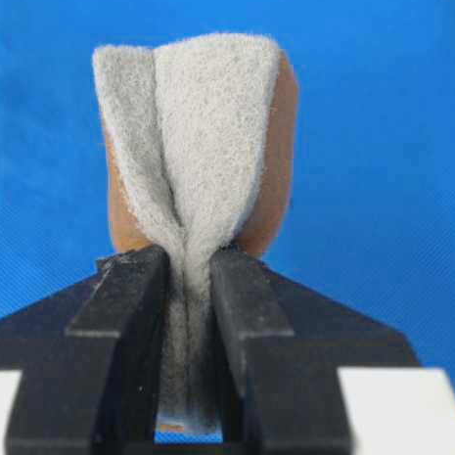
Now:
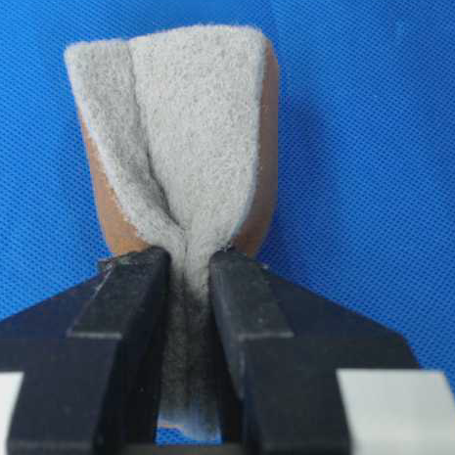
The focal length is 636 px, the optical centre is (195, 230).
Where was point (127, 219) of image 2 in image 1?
moved
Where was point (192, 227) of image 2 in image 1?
moved
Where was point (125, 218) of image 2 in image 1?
moved
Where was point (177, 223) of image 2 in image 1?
moved
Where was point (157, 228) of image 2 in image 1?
moved
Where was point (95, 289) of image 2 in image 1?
on the gripper
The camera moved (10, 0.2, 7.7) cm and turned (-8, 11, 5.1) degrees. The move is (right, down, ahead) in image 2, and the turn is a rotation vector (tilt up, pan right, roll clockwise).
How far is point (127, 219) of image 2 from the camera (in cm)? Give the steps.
Match in image 1: it moved, so can't triangulate
Depth: about 15.2 cm
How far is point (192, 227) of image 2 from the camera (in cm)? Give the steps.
Match in image 1: it moved, so can't triangulate
Depth: about 14.8 cm
